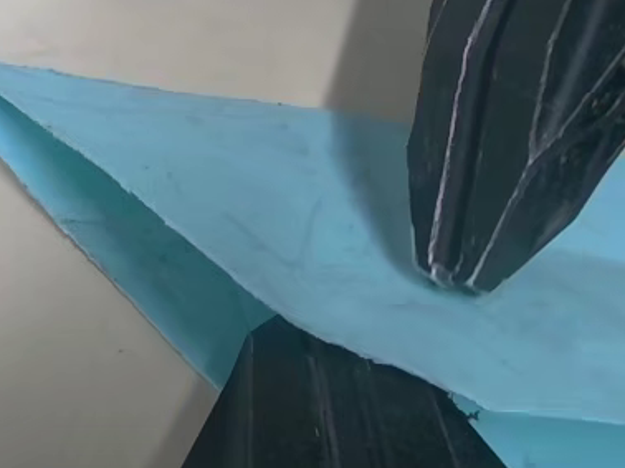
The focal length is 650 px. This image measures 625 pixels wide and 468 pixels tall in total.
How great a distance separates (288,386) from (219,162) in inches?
1.76

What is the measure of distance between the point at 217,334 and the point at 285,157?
0.03 meters

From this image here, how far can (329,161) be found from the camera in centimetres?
11.0

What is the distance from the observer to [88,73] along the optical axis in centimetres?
10.5

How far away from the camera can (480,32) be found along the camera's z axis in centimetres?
9.0

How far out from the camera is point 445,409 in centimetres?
6.8

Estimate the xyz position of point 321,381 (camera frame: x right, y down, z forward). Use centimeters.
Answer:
(0.1, 1.5, 6.7)

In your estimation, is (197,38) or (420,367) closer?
(420,367)

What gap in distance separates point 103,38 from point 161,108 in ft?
0.06

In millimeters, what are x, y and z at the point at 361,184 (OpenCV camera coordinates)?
(8, -8, 108)

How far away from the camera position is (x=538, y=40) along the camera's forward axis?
0.280 feet

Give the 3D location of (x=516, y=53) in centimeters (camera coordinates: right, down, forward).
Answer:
(2.6, -2.3, 8.6)

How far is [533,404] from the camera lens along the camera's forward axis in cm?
8.3

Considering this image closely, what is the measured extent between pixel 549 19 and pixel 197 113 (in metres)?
0.06

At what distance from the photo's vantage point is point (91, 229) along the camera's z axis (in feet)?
0.30

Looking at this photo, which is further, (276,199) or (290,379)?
(276,199)

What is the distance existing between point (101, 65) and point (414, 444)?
0.260ft

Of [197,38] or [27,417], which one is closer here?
[27,417]

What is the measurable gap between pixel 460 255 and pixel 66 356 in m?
0.06

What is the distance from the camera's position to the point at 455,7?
0.09 m

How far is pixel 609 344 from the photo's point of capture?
98 millimetres
